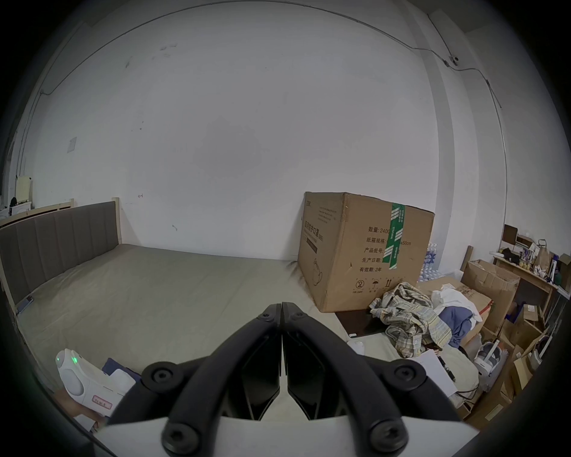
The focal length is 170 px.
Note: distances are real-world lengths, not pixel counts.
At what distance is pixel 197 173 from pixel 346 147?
107.6 centimetres

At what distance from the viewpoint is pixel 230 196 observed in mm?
1106

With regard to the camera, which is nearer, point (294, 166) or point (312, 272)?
point (312, 272)

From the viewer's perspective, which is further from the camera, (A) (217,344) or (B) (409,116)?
(B) (409,116)

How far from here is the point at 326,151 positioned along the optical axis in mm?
1113

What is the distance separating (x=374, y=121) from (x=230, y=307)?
1574 mm

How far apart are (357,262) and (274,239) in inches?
26.73

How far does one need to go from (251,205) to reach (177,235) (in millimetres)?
606

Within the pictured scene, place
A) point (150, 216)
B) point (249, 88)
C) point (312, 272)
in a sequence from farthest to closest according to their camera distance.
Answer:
point (150, 216) > point (249, 88) > point (312, 272)

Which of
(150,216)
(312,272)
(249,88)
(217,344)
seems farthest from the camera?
(150,216)

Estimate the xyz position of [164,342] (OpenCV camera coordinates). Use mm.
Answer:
(-373, 350, 361)

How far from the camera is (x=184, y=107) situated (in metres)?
0.921

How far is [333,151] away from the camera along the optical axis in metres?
1.117

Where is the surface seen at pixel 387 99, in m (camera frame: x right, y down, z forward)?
(0.890, -1.126, 1.047)

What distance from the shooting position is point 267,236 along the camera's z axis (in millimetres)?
1191

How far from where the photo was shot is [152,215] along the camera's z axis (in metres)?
1.054

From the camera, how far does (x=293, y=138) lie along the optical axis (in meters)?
1.071

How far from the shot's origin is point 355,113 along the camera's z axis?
106.4 centimetres

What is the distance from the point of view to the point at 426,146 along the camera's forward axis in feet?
3.857

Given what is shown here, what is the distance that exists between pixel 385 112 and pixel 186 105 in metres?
1.586

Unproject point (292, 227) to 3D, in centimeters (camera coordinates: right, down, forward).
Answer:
(5.2, -0.9, 120.1)

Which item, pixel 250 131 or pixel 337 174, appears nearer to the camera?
pixel 250 131

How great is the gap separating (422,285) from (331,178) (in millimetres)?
1017
